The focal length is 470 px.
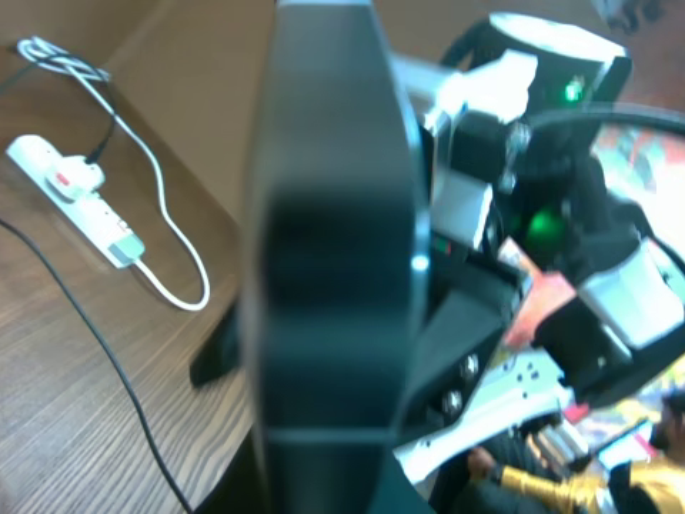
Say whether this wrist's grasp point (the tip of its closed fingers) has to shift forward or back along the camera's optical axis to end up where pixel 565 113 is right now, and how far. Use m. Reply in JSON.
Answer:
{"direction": "forward", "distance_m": 0.109}

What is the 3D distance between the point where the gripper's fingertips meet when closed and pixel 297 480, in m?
0.036

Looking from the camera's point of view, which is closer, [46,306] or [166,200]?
[46,306]

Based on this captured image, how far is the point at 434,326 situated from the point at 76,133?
0.747 m

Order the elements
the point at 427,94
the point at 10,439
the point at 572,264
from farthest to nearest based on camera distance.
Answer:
the point at 10,439 → the point at 572,264 → the point at 427,94

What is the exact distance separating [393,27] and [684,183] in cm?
214.1

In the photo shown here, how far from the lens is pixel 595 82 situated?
199 millimetres

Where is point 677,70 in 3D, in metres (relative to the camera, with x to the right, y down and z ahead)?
(1.545, -0.862, 2.214)

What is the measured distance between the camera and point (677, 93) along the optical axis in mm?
2238

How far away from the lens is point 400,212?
0.049 m

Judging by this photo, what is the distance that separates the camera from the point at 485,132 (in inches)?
5.66

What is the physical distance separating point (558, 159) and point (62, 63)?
864 millimetres

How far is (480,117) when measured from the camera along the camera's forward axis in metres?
0.142

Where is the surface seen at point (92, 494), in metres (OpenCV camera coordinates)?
(-0.211, 0.201, 0.374)

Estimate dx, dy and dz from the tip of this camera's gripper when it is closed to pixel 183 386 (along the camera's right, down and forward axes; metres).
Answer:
(-0.187, 0.123, 0.456)

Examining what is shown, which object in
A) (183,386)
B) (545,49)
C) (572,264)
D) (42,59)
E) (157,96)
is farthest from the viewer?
(157,96)

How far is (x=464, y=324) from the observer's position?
15.9 centimetres

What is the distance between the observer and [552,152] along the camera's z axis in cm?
23.1

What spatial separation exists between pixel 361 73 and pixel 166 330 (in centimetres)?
58.6

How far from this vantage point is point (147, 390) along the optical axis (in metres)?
0.498

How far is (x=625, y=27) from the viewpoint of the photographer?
2196mm

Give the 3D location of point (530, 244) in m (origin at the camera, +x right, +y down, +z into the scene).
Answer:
(0.110, -0.007, 0.278)

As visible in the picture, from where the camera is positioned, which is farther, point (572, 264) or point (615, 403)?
point (615, 403)

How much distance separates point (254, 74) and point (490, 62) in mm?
812

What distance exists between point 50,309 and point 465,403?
1.459 feet

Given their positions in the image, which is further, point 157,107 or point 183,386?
point 157,107

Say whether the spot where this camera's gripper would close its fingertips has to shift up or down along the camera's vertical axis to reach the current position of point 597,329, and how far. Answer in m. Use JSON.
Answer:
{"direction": "down", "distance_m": 0.035}
